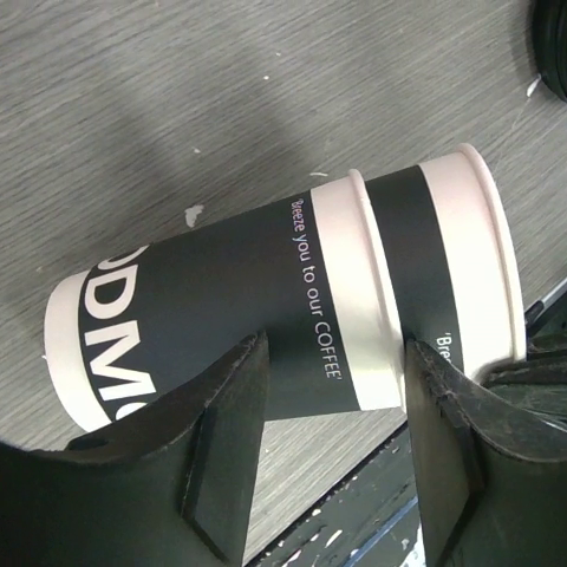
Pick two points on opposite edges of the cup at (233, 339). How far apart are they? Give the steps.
Actual size ≈ 14.7 cm
Opposite edges: (62, 401), (510, 240)
Apparent size = √((510 − 62)² + (401 − 240)²) = 476 px
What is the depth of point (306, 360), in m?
0.149
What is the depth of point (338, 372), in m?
0.151
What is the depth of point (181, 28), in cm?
19.9
